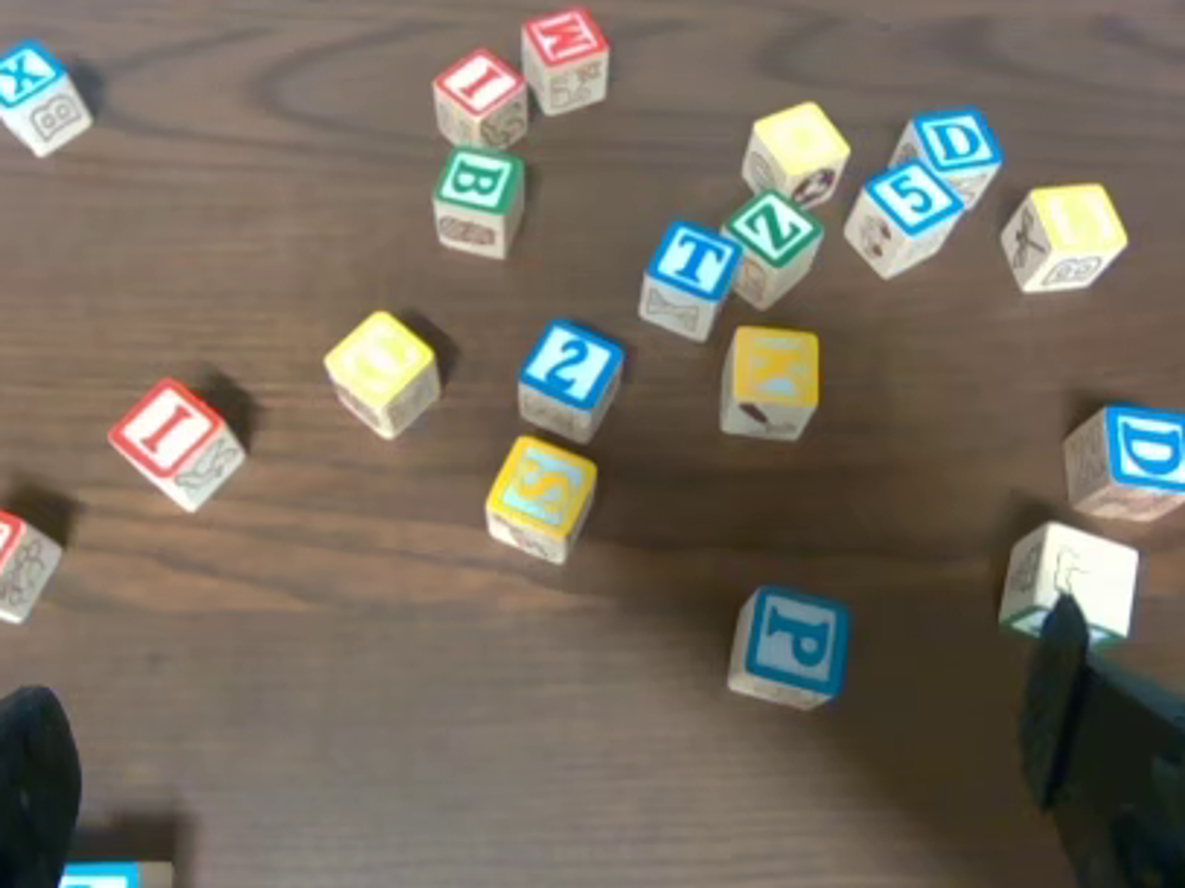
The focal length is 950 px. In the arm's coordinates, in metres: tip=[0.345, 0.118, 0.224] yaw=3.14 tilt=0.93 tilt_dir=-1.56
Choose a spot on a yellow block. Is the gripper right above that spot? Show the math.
Yellow block: pixel (379, 359)
Spot straight below the gripper: (547, 875)
Offset right in the picture ~ -0.060 m
Offset up in the picture ~ 0.167 m
Picture right, in the arm's axes = (cos(yaw), sin(yaw)) = (cos(3.14), sin(3.14)) = (-1.000, 0.002)
Picture up, in the arm's axes = (-sin(yaw), cos(yaw)) = (-0.002, -1.000)
Move = offset right * picture right + offset up * picture up = -0.060 * (-1.000, 0.002) + 0.167 * (-0.002, -1.000) = (0.060, -0.167) m
New position = tip + move = (0.345, 0.118) + (0.060, -0.167) = (0.405, -0.049) m
Distance to move = sqrt(0.060**2 + (-0.167)**2) = 0.177 m
Lined up (within 0.02 m)? 0.177 >= 0.02, so no
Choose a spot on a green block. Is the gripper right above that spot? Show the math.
Green block: pixel (481, 173)
Spot straight below the gripper: (547, 875)
Offset right in the picture ~ -0.026 m
Offset up in the picture ~ 0.253 m
Picture right, in the arm's axes = (cos(yaw), sin(yaw)) = (cos(3.14), sin(3.14)) = (-1.000, 0.002)
Picture up, in the arm's axes = (-sin(yaw), cos(yaw)) = (-0.002, -1.000)
Move = offset right * picture right + offset up * picture up = -0.026 * (-1.000, 0.002) + 0.253 * (-0.002, -1.000) = (0.025, -0.253) m
New position = tip + move = (0.345, 0.118) + (0.025, -0.253) = (0.370, -0.135) m
Distance to move = sqrt(0.025**2 + (-0.253)**2) = 0.254 m
Lined up (within 0.02 m)? 0.254 >= 0.02, so no
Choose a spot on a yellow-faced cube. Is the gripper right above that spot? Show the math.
Yellow-faced cube: pixel (1064, 234)
Spot straight below the gripper: (547, 875)
Offset right in the picture ~ 0.204 m
Offset up in the picture ~ 0.225 m
Picture right, in the arm's axes = (cos(yaw), sin(yaw)) = (cos(3.14), sin(3.14)) = (-1.000, 0.002)
Picture up, in the arm's axes = (-sin(yaw), cos(yaw)) = (-0.002, -1.000)
Move = offset right * picture right + offset up * picture up = 0.204 * (-1.000, 0.002) + 0.225 * (-0.002, -1.000) = (-0.204, -0.225) m
New position = tip + move = (0.345, 0.118) + (-0.204, -0.225) = (0.141, -0.107) m
Distance to move = sqrt((-0.204)**2 + (-0.225)**2) = 0.304 m
Lined up (within 0.02 m)? 0.304 >= 0.02, so no
